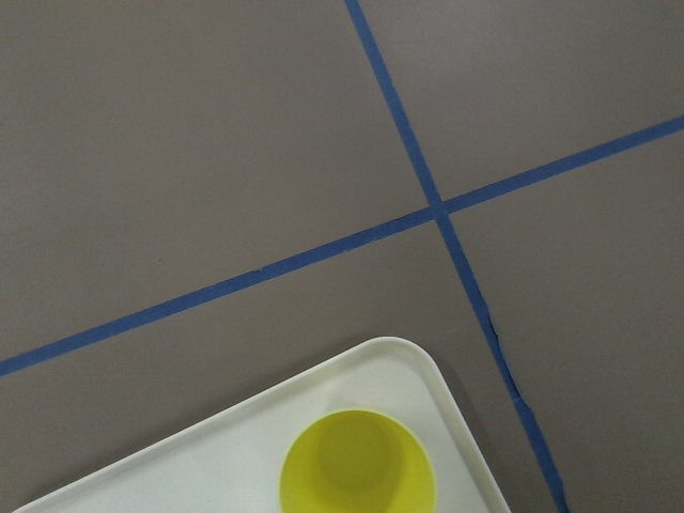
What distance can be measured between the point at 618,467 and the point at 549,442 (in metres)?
0.05

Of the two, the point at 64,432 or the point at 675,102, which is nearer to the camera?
the point at 64,432

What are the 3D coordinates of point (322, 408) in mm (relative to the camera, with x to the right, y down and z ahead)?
(-13, 98, 325)

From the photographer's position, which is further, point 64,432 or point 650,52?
point 650,52

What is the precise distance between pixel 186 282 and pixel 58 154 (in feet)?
0.45

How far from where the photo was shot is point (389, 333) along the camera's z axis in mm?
335

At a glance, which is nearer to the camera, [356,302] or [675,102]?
[356,302]

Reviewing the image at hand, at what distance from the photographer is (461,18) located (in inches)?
14.79

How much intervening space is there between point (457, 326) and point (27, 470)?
0.30 meters

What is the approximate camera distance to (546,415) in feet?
1.06

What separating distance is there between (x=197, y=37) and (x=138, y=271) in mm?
182

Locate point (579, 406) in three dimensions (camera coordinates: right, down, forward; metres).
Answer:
(0.155, 0.097, 0.325)

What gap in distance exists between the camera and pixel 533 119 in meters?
0.36

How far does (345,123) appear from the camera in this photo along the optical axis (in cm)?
36.2

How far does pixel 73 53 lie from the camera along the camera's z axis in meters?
0.37

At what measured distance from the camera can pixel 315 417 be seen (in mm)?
324

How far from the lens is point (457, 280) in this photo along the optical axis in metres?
0.34

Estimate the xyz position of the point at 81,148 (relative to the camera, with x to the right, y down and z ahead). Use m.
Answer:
(-0.189, -0.081, 0.360)

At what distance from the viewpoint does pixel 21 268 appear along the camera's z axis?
0.34 metres

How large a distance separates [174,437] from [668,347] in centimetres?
32.9

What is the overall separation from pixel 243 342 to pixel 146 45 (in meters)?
0.23
